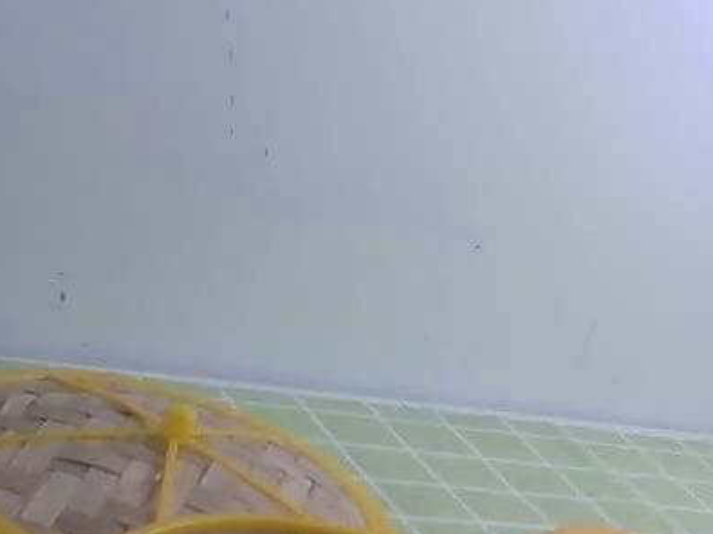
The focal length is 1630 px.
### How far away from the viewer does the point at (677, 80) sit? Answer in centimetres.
Approximately 96.3 cm

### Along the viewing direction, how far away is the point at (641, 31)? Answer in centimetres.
Approximately 93.7 cm

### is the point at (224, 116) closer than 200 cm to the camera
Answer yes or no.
Yes

